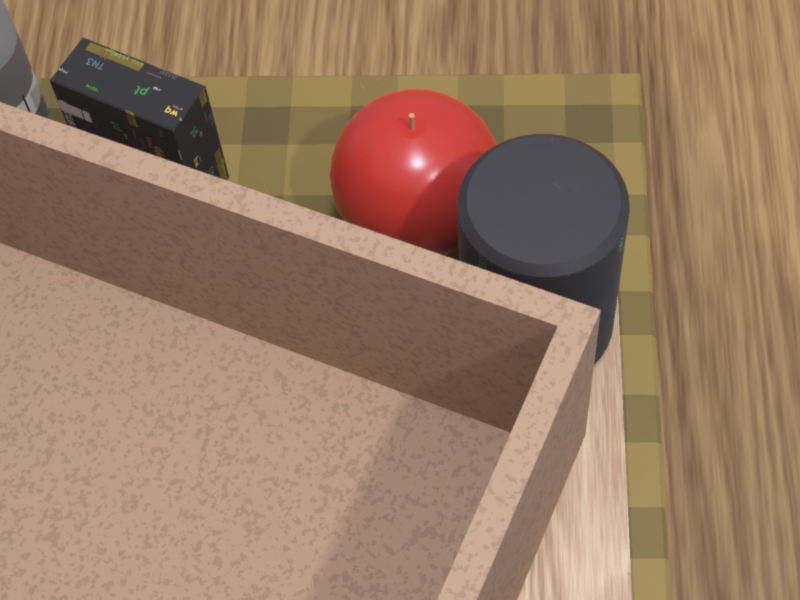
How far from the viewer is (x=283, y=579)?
2.292 feet

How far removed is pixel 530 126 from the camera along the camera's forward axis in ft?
2.692

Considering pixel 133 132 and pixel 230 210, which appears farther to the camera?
pixel 133 132

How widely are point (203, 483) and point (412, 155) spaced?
181 millimetres

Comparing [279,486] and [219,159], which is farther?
[219,159]

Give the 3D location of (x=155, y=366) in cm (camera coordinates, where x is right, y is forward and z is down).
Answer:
(-11.9, 75.6, 3.2)

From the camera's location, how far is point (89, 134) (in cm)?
68.3

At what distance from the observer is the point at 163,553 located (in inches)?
27.87

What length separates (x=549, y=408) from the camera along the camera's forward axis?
60.5 cm

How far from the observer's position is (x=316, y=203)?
31.62 inches

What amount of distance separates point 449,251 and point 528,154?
0.091 metres

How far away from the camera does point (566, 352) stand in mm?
617

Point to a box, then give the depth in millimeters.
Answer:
(139, 107), 741 millimeters

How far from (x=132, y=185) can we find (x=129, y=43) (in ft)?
3.308

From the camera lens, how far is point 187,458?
0.731 m

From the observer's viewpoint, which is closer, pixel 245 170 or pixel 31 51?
pixel 245 170

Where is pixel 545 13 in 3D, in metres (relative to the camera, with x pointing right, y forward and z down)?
(0.154, 1.637, -0.302)

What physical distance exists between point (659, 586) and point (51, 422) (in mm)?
296
